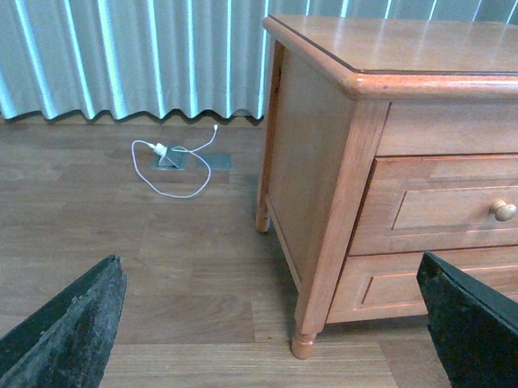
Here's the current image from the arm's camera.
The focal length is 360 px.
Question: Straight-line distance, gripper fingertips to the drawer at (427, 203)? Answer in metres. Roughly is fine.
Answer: ~0.42 meters

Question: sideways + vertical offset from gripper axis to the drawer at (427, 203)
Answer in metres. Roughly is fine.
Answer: 0.24 meters to the right, 0.16 meters down

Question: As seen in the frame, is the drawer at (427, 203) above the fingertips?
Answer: yes

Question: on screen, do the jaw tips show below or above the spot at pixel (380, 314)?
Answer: above

